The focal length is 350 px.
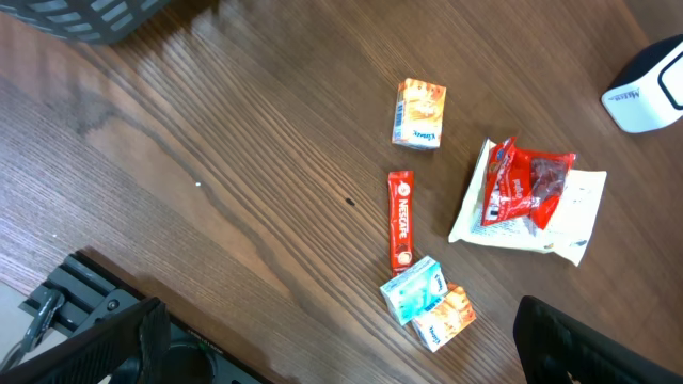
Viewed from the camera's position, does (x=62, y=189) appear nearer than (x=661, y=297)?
Yes

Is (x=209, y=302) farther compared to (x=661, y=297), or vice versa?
(x=661, y=297)

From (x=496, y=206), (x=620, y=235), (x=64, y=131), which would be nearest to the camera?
(x=64, y=131)

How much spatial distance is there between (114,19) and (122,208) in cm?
17.0

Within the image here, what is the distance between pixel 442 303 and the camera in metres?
0.42

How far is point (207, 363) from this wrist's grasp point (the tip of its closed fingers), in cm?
27.5

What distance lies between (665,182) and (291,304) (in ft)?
2.09

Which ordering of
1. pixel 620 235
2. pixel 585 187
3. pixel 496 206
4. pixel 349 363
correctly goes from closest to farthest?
pixel 496 206 < pixel 349 363 < pixel 585 187 < pixel 620 235

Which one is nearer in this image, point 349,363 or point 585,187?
point 349,363

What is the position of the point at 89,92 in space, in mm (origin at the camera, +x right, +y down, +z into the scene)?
(-241, -96, 326)

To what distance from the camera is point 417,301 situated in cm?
40.3

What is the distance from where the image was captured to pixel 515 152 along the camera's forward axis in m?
0.41

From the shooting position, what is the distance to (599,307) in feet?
1.76

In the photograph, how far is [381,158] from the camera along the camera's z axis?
41.7 cm

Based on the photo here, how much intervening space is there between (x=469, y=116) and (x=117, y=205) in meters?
0.42

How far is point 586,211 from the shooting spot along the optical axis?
17.95 inches

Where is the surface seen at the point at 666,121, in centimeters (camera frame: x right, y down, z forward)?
(45.7, -10.1, 48.3)

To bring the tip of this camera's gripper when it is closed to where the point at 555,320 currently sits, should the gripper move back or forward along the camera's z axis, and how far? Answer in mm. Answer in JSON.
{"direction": "back", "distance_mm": 18}

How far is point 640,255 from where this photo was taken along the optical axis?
0.56 metres

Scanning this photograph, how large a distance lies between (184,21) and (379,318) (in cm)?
39.5

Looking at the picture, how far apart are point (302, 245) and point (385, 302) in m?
0.13

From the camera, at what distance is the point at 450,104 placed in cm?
44.3

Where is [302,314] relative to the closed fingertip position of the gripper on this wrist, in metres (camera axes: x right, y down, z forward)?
(-0.044, 0.105, 0.302)

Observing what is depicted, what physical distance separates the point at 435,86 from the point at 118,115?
338 mm

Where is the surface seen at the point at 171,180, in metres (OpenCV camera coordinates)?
(-0.174, -0.012, 0.351)

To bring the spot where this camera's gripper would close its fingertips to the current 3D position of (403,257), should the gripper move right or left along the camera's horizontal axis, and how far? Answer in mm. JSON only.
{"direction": "right", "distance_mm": 76}

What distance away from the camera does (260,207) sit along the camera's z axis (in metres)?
0.38
